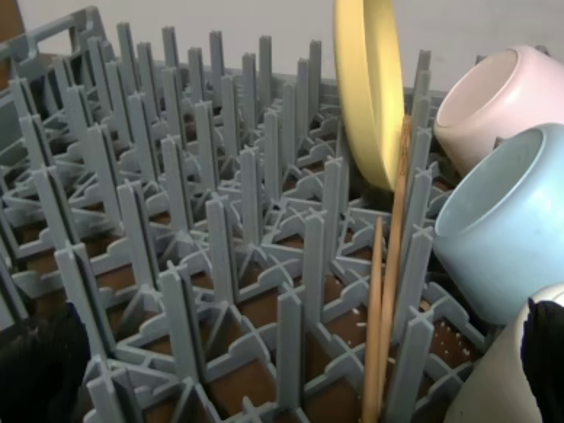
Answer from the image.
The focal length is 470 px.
Input: how far is the dish rack at (138, 189) away from the gripper tips
Use mm.
Output: 188 mm
